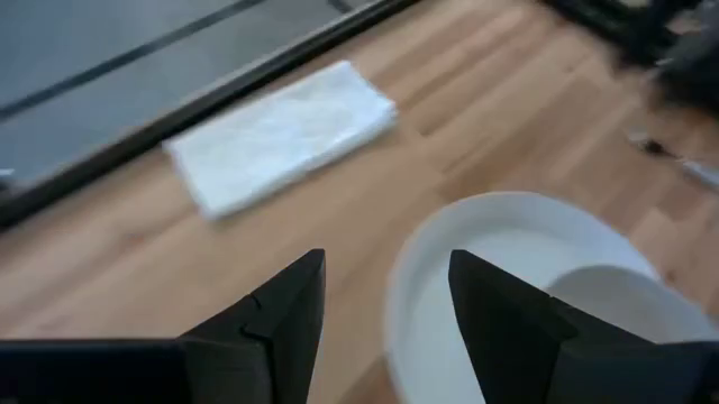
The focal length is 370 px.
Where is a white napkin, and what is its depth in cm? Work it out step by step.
Location: (253, 149)
Edges: (187, 184), (372, 87)
Size in pixels = √((372 − 187)² + (184 − 87)²) = 209 px
Real size ≈ 23.7 cm
Distance = focal length × real size / size in pixels = 370 × 23.7 / 209 = 42.0 cm
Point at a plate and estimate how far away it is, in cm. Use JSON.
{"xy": [528, 231], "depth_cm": 37.6}
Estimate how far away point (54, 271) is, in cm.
33.5
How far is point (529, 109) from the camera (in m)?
0.46
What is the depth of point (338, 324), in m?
0.33
